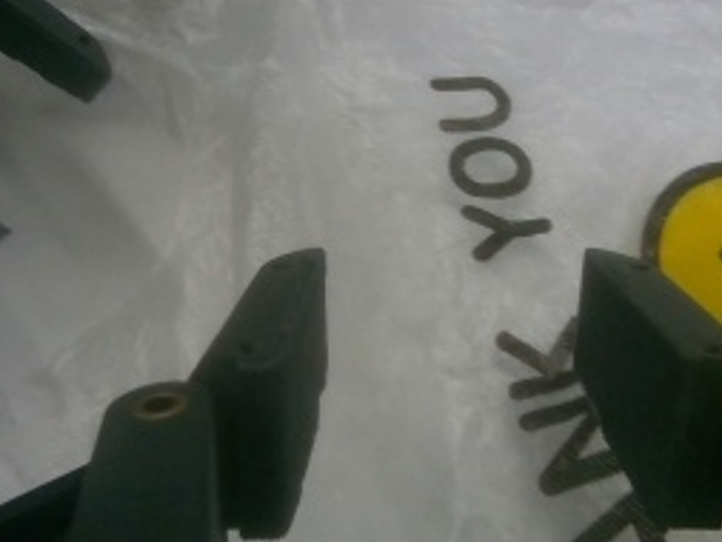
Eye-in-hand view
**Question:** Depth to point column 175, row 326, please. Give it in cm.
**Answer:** About 20.0 cm from the camera.

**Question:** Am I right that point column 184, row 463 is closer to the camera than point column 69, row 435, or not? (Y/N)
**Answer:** Y

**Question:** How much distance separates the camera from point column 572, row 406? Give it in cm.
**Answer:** It's about 17.2 cm away.

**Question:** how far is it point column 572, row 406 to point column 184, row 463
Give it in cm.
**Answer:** I'd say 13.5 cm.

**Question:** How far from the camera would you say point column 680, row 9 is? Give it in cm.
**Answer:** I'd estimate 26.0 cm.

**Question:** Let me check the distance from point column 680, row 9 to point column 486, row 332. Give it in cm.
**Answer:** It comes to 18.3 cm.

